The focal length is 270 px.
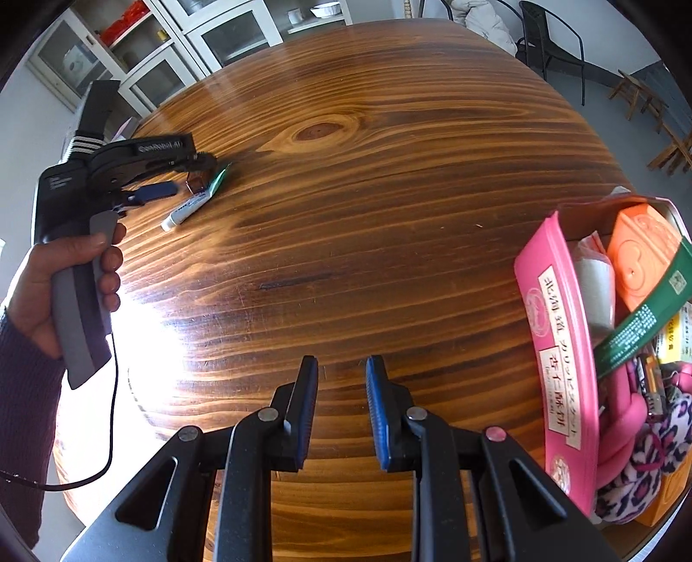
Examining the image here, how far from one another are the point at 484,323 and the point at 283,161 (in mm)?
211

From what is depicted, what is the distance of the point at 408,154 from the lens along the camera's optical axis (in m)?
0.189

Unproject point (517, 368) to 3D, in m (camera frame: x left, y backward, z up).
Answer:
(-0.104, -0.127, -0.043)

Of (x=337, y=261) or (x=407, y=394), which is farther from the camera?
(x=337, y=261)

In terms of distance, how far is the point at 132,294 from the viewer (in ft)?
0.727

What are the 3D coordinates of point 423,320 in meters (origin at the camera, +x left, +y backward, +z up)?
(-0.048, -0.149, -0.015)

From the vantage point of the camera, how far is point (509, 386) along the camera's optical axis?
0.125 m

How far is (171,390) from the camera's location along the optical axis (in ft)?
0.574

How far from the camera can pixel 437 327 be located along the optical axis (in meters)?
0.146

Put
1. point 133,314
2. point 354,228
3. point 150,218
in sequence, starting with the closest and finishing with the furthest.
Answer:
point 354,228, point 133,314, point 150,218

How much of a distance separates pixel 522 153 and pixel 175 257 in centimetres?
33.0

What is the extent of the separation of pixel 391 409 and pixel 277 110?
32.5 cm

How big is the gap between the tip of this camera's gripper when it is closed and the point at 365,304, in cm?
4.6

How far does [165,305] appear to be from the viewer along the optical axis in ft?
0.662

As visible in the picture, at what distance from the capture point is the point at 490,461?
0.055m

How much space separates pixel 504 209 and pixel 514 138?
0.095m

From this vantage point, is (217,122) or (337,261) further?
(217,122)

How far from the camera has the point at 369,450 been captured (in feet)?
0.438

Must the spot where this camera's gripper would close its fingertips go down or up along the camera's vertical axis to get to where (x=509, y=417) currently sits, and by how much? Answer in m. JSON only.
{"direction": "down", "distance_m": 0.034}

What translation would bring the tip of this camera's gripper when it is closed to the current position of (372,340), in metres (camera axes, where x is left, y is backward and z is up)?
(-0.017, -0.024, 0.010)

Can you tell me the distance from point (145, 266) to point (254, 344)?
173 millimetres

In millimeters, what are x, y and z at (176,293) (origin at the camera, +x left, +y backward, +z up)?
(144, -202, 2)

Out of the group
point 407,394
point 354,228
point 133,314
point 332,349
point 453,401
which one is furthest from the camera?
point 133,314

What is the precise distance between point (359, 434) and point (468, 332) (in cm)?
8.6

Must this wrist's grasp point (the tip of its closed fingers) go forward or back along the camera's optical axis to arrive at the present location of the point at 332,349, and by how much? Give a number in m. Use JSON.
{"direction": "forward", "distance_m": 0.028}

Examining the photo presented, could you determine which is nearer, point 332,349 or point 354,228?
point 332,349

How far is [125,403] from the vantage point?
0.607 feet
